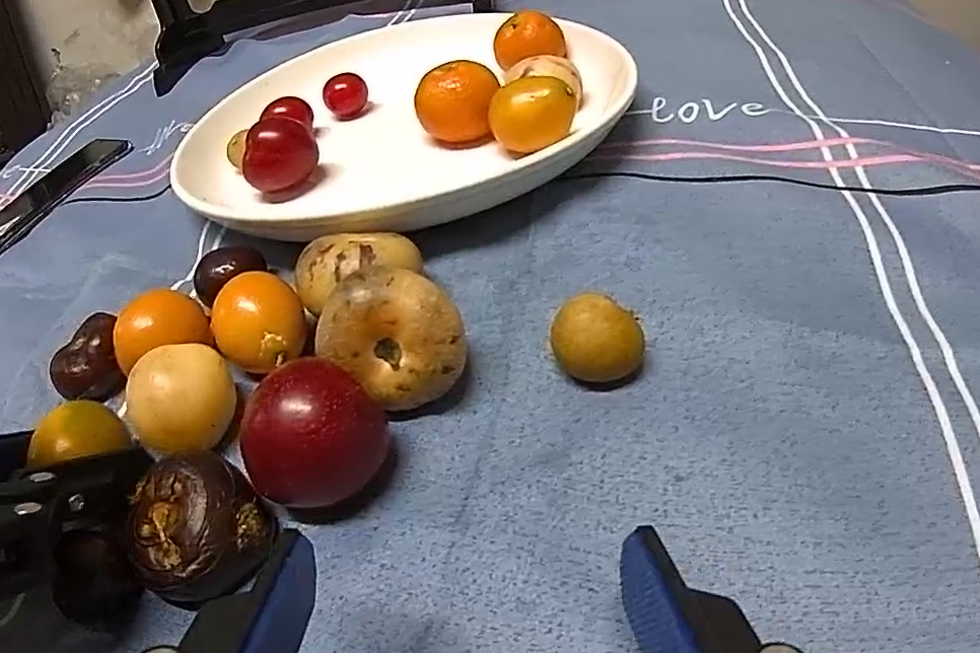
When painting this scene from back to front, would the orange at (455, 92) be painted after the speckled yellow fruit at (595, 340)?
no
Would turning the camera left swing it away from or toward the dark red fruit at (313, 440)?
toward
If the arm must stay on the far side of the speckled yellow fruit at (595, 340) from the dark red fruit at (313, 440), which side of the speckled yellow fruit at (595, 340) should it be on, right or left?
right
